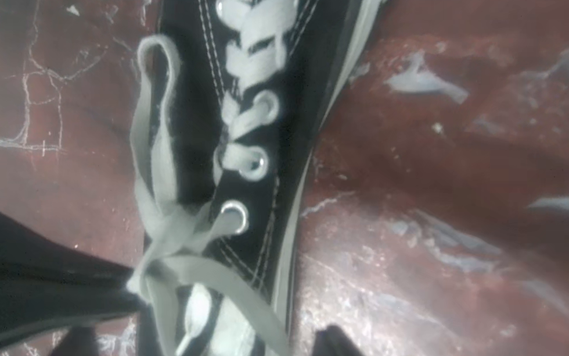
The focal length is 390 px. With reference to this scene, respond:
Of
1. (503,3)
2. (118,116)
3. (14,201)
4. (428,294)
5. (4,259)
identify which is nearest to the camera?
(4,259)

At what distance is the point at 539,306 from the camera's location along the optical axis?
15.5cm

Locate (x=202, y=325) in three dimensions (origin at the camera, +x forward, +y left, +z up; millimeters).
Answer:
(149, 31, -50)

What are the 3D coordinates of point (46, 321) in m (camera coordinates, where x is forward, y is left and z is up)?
(0.110, 0.070, -0.040)

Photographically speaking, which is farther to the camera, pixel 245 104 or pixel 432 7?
pixel 432 7

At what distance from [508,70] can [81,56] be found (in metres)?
0.195

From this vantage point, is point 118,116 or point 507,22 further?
point 118,116

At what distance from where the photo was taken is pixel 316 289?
0.177 meters

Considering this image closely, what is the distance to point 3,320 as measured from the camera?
0.100m

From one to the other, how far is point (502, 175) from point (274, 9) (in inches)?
3.73

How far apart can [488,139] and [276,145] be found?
7.5 centimetres

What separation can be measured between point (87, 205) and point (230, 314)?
0.381ft

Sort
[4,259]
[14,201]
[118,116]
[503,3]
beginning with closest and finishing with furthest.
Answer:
[4,259], [503,3], [118,116], [14,201]

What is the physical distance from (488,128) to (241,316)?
10.4cm

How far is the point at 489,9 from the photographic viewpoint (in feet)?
0.475

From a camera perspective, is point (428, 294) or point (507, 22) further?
point (428, 294)

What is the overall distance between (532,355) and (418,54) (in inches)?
3.96

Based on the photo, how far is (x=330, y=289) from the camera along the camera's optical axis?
0.573ft

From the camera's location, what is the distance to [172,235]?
123 millimetres

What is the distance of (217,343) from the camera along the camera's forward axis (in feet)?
0.487

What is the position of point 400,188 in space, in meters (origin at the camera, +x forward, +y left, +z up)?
(0.162, -0.041, -0.003)

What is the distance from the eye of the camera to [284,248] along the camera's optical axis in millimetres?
152

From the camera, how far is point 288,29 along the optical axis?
0.384 ft
